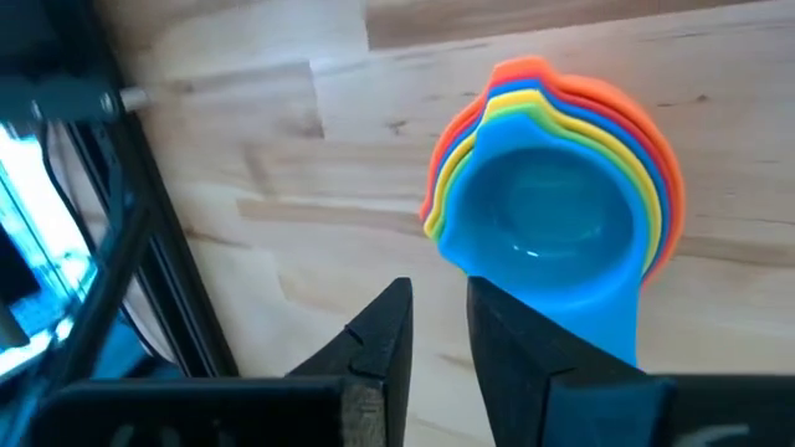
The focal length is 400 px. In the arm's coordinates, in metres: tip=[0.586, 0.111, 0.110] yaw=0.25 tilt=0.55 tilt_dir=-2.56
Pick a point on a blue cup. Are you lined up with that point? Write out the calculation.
Blue cup: at (544, 234)
Spot straight below the gripper: (502, 219)
Error right in the image ≈ 0.016 m
Error up in the image ≈ -0.004 m
Image right, in the arm's axes = (cos(yaw), sin(yaw)) = (cos(0.25), sin(0.25)) = (0.969, 0.247)
Image up, in the arm's axes = (-sin(yaw), cos(yaw)) = (-0.247, 0.969)
Move = error right × image right + error up × image up = 0.016 × (0.969, 0.247) + (-0.004) × (-0.247, 0.969) = (0.016, 0.000) m
Target = tip + move = (0.586, 0.111) + (0.016, 0.000) = (0.602, 0.111) m
Distance to move = √(0.016² + 0.000²) = 0.016 m
Lined up (within 0.02 m)? 0.016 < 0.02, so yes
